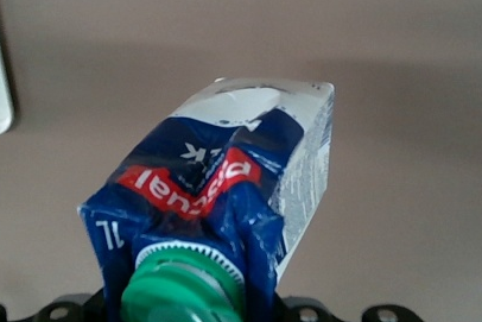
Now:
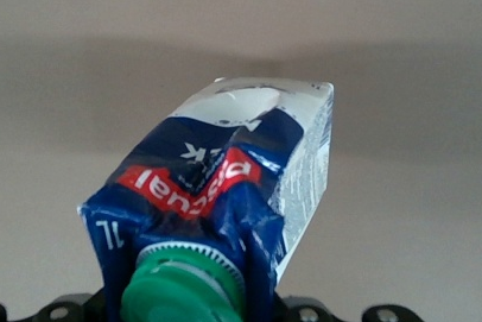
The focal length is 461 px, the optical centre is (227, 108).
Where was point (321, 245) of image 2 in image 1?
[417, 205]
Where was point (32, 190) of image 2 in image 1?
hidden
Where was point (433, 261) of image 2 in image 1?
out of view
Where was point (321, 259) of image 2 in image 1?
[415, 218]
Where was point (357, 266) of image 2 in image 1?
[446, 227]
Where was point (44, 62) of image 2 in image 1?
[224, 39]
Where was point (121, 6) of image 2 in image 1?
[290, 0]
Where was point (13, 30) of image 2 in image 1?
[207, 14]
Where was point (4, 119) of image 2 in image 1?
[183, 83]
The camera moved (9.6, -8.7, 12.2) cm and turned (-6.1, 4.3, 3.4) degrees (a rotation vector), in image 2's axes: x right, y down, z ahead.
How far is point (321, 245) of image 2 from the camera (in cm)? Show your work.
In image 1: (417, 205)
Lens distortion: small
Without the rotation = (417, 205) rotated by (6.1, -4.3, -3.4) degrees = (379, 143)
Disparity in y = 143 - 245 = -102 px
Pixels from centre = 143 - 108 = 35 px
Depth = (focal length * move down - pixels from centre * move ahead) / disparity = (461 * (-8.7) - 35 * 12.2) / (-102) = (-4010.7 - 427) / (-102) = -4437.7 / (-102) = 43.5 cm
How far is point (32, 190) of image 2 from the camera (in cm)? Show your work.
In image 1: hidden, so can't triangulate
Depth ~ 41.9 cm
